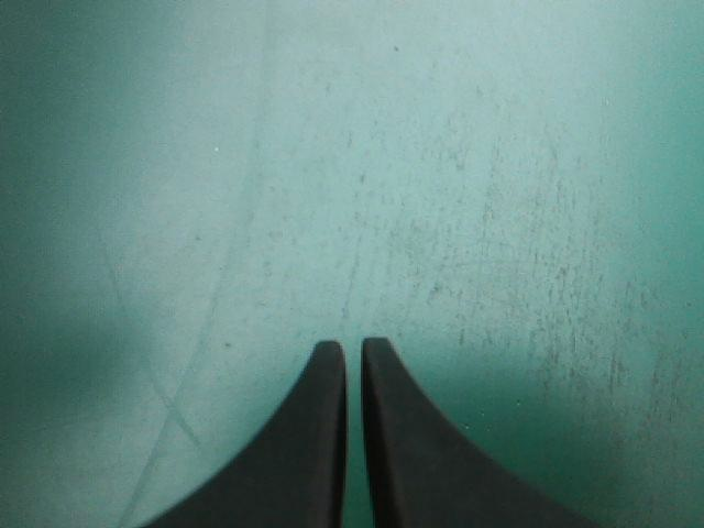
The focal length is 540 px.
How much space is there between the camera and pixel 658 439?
40.5 centimetres

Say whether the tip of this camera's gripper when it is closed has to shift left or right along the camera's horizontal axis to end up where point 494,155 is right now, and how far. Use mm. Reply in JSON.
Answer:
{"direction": "right", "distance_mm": 93}

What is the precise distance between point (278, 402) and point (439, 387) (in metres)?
0.098

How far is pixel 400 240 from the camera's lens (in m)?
0.307

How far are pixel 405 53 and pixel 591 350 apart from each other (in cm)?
23.6

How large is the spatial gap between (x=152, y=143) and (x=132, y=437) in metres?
0.125

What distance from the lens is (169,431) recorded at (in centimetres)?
23.4

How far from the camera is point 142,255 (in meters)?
0.236

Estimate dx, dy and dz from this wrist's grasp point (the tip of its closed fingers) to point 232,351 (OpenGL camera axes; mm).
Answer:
(-55, -21, -131)

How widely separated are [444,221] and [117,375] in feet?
0.636

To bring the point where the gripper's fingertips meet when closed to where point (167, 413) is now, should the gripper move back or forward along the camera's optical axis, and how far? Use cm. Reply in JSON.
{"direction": "forward", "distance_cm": 11.4}

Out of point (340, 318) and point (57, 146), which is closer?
point (57, 146)

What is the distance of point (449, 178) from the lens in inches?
12.98

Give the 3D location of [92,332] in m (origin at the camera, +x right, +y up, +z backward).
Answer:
(-0.104, -0.039, -0.223)

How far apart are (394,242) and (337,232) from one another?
0.037 meters

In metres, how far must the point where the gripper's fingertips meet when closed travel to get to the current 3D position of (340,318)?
0.162

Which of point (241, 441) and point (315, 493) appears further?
point (241, 441)

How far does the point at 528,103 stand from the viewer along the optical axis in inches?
14.68

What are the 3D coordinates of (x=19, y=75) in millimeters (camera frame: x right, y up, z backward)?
(-131, 65, -219)

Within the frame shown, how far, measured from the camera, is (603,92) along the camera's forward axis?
0.417 metres

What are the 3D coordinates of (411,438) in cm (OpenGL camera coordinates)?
(0.9, -2.9, -7.8)

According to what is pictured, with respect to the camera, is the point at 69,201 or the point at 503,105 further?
the point at 503,105

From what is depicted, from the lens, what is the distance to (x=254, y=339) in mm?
257

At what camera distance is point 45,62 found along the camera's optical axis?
0.225m

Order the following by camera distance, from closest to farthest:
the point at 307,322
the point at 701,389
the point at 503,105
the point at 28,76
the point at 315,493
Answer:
the point at 315,493
the point at 28,76
the point at 307,322
the point at 503,105
the point at 701,389

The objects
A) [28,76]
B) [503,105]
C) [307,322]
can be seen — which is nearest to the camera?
[28,76]

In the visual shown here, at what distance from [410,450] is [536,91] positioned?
0.351m
